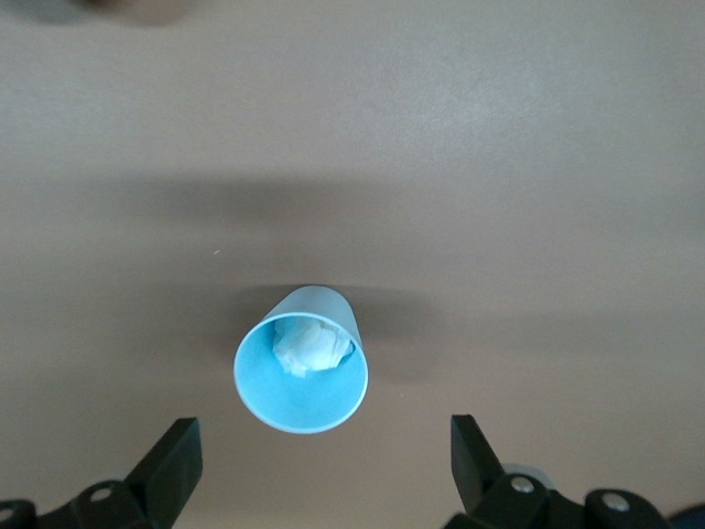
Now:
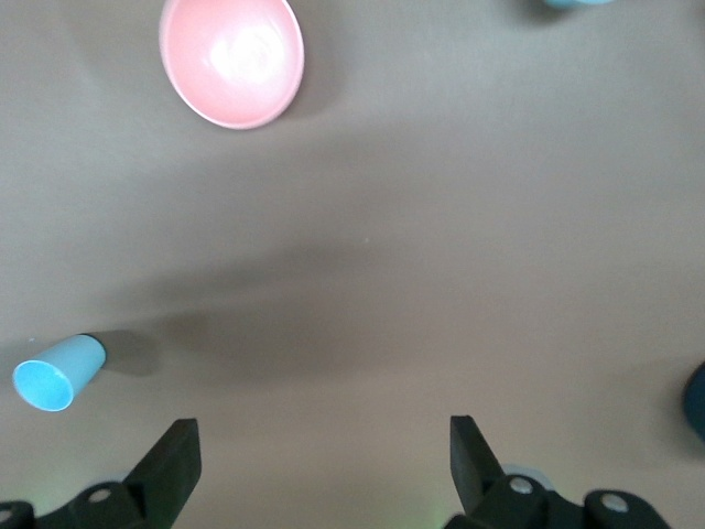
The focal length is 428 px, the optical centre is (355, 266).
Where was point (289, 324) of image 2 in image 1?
[63, 364]
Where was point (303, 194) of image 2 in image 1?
[114, 156]
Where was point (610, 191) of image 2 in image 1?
[581, 253]
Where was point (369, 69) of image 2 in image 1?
out of view
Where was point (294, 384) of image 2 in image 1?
[61, 460]
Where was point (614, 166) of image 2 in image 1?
[592, 218]
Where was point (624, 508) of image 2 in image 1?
on the gripper
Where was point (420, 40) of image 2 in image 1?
out of view
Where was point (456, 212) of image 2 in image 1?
[353, 237]
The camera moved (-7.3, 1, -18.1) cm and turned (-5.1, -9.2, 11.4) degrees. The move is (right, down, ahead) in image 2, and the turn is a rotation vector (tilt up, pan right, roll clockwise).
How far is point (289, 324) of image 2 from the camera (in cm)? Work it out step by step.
Match in image 1: (63, 364)
Lens distortion: small
With the camera's turn undone = (63, 364) rotated by (5.1, 9.2, -11.4) degrees = (177, 362)
Shift in x = 177 - 289 = -112 px
Pixels from centre = 177 - 355 = -178 px
Depth = (focal length · move right - pixels from centre · move ahead) / shift = (428 · (-7.3) - (-178) · (-18.1)) / (-112) = (-3124.4 - 3221.8) / (-112) = -6346.2 / (-112) = 56.7 cm
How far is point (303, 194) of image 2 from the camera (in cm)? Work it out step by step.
Match in image 1: (114, 156)
Lens distortion: small
With the camera's turn undone = (114, 156) rotated by (5.1, 9.2, -11.4) degrees = (174, 166)
Shift in x = 174 - 303 = -129 px
Pixels from centre = 174 - 355 = -181 px
Depth = (focal length · move right - pixels from centre · move ahead) / shift = (428 · (-7.3) - (-181) · (-18.1)) / (-129) = (-3124.4 - 3276.1) / (-129) = -6400.5 / (-129) = 49.6 cm
